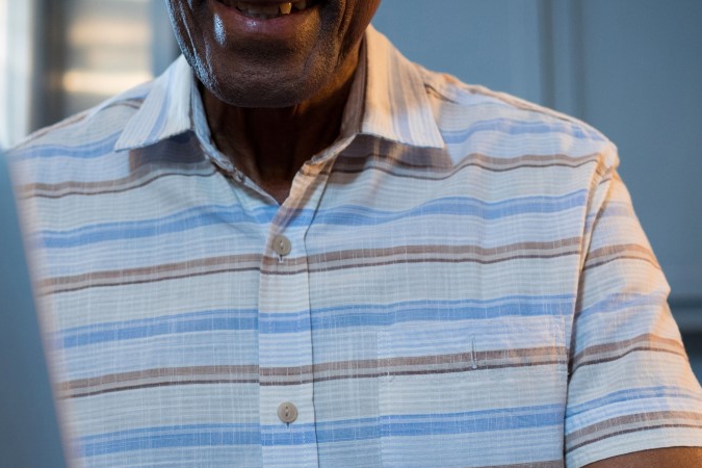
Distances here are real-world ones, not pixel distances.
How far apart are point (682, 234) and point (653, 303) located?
2368 mm

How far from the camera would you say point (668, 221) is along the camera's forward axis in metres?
3.38

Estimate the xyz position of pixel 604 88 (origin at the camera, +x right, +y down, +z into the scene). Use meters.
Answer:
(0.60, -0.35, 3.44)

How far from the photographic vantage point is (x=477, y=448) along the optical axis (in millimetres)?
1070

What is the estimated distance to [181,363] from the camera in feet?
3.73

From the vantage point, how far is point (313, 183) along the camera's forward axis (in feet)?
3.82

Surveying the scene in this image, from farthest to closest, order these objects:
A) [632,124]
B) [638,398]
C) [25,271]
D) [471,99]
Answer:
[632,124], [471,99], [638,398], [25,271]

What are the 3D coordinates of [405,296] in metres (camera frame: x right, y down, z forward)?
(0.04, 0.05, 1.13)

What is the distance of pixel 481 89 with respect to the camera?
1.31 m

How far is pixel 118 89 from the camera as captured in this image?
3820mm

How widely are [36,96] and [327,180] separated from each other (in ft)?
8.53

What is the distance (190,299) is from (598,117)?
2.41m

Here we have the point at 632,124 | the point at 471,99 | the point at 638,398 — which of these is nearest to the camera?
the point at 638,398

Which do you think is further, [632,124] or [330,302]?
[632,124]

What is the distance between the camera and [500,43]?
3469 millimetres

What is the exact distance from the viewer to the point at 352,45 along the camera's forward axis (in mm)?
1183

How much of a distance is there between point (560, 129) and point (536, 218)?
0.11m

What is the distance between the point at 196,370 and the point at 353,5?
0.31 metres

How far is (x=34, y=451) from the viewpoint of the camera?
0.41 meters

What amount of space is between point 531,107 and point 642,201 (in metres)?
2.21

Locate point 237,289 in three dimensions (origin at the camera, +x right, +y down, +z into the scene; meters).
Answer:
(-0.09, 0.04, 1.15)

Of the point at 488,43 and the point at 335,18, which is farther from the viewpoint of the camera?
the point at 488,43

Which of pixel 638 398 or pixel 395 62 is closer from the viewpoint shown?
pixel 638 398
